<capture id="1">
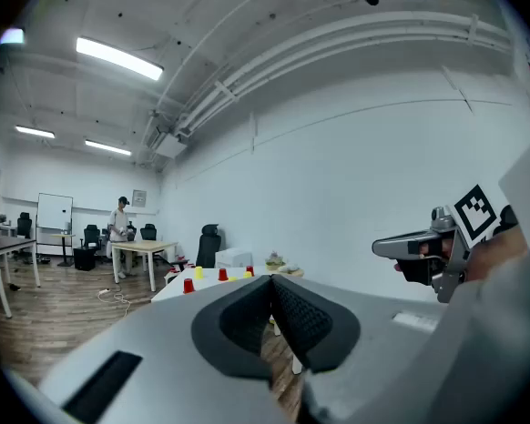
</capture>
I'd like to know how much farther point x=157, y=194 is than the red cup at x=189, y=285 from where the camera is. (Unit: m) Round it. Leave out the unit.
3.6
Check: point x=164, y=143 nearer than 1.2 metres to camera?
No.
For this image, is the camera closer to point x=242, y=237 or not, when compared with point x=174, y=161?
Yes.
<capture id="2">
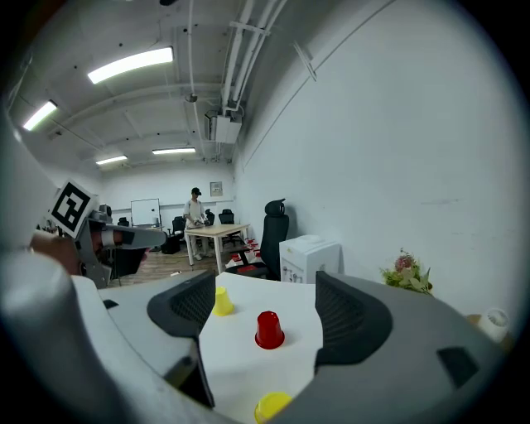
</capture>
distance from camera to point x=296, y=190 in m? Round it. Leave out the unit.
1.1
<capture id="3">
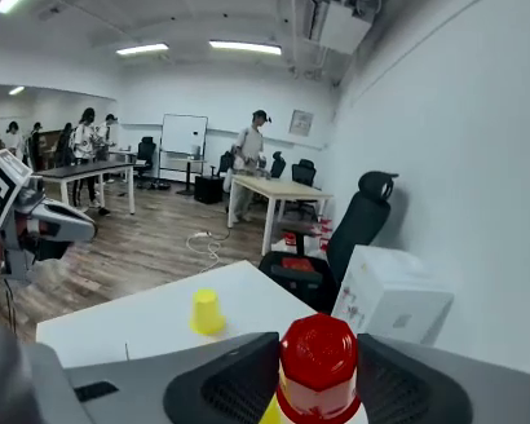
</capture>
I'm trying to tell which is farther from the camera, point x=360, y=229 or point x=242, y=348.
point x=360, y=229
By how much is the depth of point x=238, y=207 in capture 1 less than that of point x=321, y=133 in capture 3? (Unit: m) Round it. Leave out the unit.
2.7
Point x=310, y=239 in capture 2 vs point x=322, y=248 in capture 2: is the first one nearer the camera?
No.
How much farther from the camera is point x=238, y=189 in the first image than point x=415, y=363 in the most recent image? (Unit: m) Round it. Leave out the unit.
1.8
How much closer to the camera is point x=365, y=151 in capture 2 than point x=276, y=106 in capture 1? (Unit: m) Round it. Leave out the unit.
1.0
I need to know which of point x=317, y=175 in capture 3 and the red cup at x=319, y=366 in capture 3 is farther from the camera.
point x=317, y=175 in capture 3
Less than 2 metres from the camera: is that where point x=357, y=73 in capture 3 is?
No.
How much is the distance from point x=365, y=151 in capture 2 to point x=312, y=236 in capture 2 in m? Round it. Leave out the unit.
0.6
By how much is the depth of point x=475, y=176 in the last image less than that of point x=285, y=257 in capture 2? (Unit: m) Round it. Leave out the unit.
0.4
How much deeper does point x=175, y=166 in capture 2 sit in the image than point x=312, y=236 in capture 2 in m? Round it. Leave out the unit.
3.2
